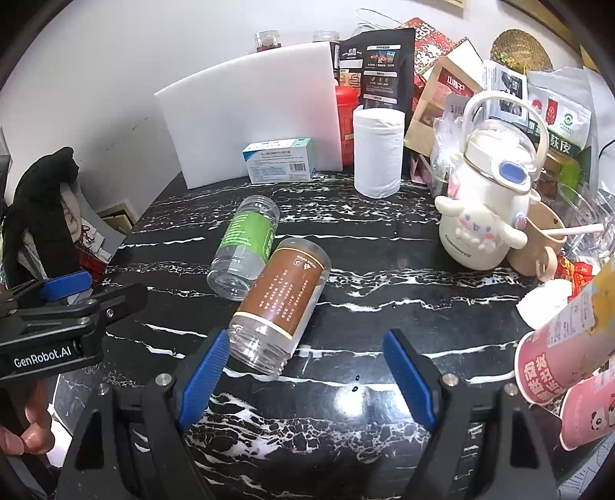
What distance is the tabletop near <384, 308> from the camera at? Roughly is fine.
Around 9 inches.
Roughly how far is the spot at pixel <202, 179> from the tabletop near <384, 308> in the actual scene? Roughly is fine.
Around 18 inches.
The spot at pixel <165, 248> — depth? Roughly is fine.
Around 14 inches.
How long would a straight line from the spot at pixel <385, 256> to the spot at pixel <358, 144> be? Roughly is fine.
Around 7 inches.
How far into the scene is the spot at pixel <385, 256>, counting from the camera? Roughly is fine.
Around 11 inches.
From the camera, how far is the spot at pixel <358, 144>? Roughly is fine.
Around 12 inches.
Am I right that the spot at pixel <231, 73> is closer to the camera than the spot at pixel <202, 179>, or not? True or false?
True.
